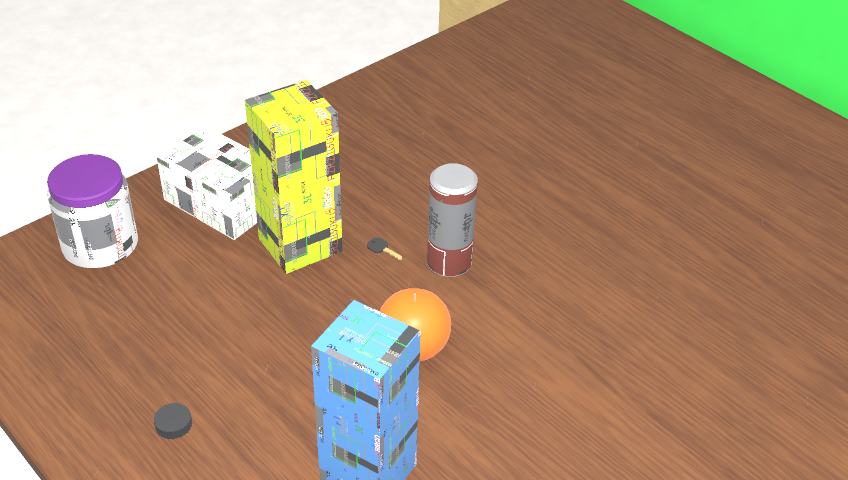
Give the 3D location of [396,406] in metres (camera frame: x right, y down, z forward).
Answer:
(-0.025, 0.149, 1.000)

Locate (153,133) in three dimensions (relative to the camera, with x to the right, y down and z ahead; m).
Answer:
(-0.723, -0.285, 2.989)

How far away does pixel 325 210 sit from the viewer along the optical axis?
128.1 centimetres

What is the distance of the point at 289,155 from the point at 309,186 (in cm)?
5.7

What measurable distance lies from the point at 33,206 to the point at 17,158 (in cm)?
20.7

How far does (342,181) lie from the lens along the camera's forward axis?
143.6cm

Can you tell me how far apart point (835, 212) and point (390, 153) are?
0.57 meters

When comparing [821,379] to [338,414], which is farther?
[821,379]

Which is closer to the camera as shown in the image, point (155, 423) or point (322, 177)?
point (155, 423)

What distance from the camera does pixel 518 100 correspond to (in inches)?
62.07

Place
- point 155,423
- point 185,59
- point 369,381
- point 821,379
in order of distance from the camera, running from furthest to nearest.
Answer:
point 185,59 → point 821,379 → point 155,423 → point 369,381

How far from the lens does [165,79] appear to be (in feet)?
10.41

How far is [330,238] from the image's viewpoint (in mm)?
1313

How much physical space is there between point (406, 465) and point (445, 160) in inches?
19.90

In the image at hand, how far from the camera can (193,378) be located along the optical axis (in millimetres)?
1189

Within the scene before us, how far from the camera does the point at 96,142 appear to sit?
116.30 inches

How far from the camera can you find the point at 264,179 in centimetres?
125.2
